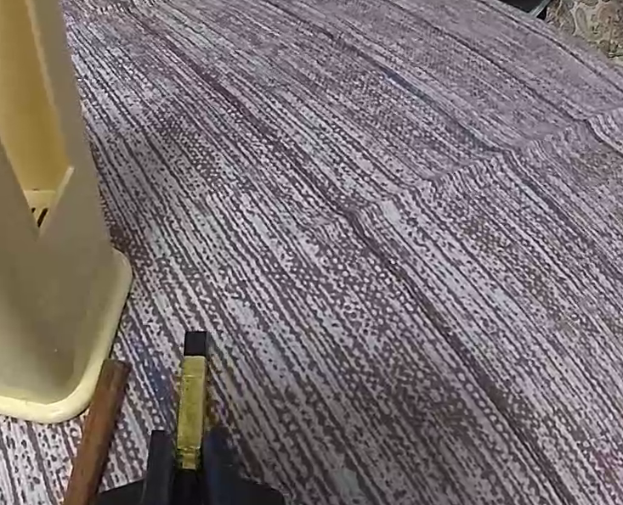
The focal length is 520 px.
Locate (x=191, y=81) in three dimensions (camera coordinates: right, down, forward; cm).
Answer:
(-5.5, -8.5, 24.2)

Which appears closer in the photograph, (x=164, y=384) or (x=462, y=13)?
(x=164, y=384)

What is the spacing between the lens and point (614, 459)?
12.8 centimetres

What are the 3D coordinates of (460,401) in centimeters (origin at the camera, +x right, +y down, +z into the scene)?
(4.3, 3.9, 13.7)

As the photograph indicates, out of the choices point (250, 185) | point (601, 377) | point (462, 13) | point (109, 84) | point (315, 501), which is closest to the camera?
point (315, 501)

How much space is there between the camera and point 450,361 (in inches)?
5.74

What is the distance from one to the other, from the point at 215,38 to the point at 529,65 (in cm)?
18.7

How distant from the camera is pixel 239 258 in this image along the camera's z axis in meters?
0.165

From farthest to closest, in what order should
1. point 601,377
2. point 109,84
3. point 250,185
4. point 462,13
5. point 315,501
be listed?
point 462,13 > point 109,84 > point 250,185 > point 601,377 > point 315,501

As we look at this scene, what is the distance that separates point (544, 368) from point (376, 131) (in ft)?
0.390

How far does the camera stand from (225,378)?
0.137 m

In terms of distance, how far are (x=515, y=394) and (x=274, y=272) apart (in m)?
0.083

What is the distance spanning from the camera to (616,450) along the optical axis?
0.426 feet

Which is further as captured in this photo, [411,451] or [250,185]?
[250,185]

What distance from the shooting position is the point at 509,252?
6.99 inches

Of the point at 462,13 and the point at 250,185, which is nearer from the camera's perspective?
the point at 250,185

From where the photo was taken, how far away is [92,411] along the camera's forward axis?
121 mm

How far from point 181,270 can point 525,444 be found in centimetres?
11.6

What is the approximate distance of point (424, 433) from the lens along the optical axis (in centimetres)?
13.1

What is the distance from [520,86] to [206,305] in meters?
0.217

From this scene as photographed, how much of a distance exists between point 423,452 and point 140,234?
113 mm

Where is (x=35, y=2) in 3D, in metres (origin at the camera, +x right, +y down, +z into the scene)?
(-0.050, -0.051, 0.084)

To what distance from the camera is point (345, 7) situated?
0.320 m
